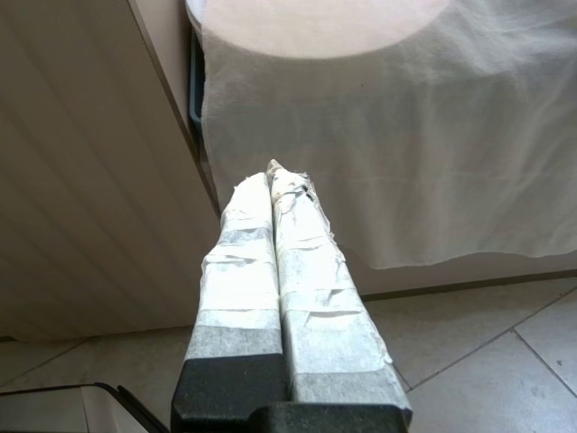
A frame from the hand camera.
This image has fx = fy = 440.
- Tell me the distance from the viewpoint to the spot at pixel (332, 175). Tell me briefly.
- I'd say 0.417 metres.
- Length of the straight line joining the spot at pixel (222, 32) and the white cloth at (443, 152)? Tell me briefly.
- 0.223 metres or so.
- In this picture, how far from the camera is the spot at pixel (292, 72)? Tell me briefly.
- The camera is 0.340 metres from the spot at pixel (292, 72).
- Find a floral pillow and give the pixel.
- I don't see the floral pillow anywhere in the frame.
